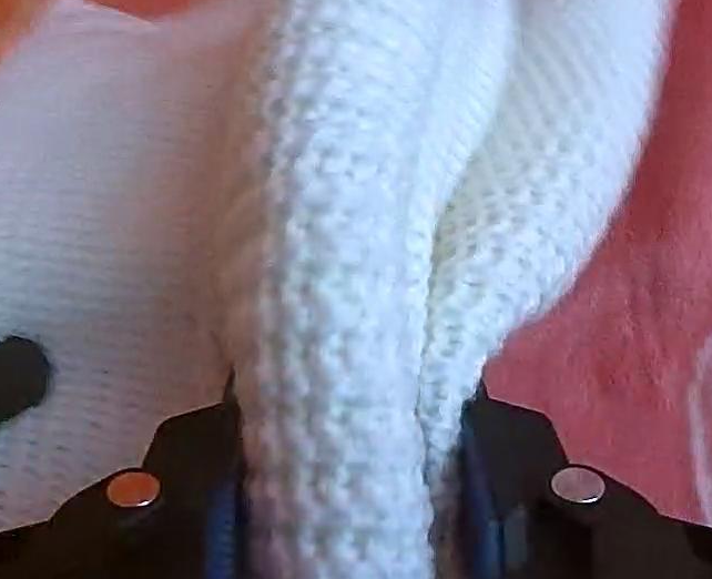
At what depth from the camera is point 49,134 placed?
166 millimetres

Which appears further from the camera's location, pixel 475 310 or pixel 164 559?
pixel 475 310

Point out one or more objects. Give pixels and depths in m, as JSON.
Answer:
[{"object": "garment", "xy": [362, 221], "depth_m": 0.099}]

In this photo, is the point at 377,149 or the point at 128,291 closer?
the point at 377,149

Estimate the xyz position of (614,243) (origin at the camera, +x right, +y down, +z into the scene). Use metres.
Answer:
(0.075, -0.012, 0.190)

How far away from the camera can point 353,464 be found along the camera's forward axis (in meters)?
0.09

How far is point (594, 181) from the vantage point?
123 millimetres

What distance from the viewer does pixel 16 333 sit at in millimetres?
153

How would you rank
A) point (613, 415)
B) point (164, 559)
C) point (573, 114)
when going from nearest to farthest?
1. point (164, 559)
2. point (573, 114)
3. point (613, 415)

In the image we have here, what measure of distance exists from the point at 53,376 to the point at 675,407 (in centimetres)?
15.9

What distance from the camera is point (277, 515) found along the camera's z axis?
3.65 inches

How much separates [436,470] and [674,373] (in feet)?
0.34

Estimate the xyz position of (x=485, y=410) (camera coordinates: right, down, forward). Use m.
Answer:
(0.020, 0.019, 0.105)

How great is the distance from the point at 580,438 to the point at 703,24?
130mm

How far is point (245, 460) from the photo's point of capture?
97 mm

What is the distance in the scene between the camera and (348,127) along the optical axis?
0.10m

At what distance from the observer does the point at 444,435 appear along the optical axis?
0.341 feet

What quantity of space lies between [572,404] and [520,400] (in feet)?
0.05
